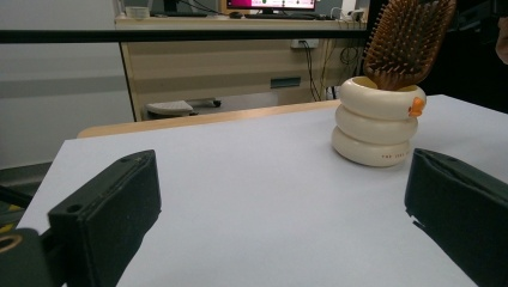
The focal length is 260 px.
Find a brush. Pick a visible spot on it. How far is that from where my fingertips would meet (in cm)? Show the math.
Where the fingertips would meet: pixel (276, 160), depth ≈ 11.4 cm
Brush: pixel (404, 43), depth ≈ 31.8 cm
Ahead = object depth - fingertip depth = 31.8 - 11.4 = 20.4 cm
Right of the fingertips ≈ 17.5 cm
Down from the fingertips ≈ -13.1 cm
Distance = sqrt(ahead^2 + right^2 + down^2) = sqrt(20.4^2 + 17.5^2 + (-13.1)^2) = 29.9 cm
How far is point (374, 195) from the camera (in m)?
0.28
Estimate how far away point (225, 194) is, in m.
0.28
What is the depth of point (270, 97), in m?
1.89
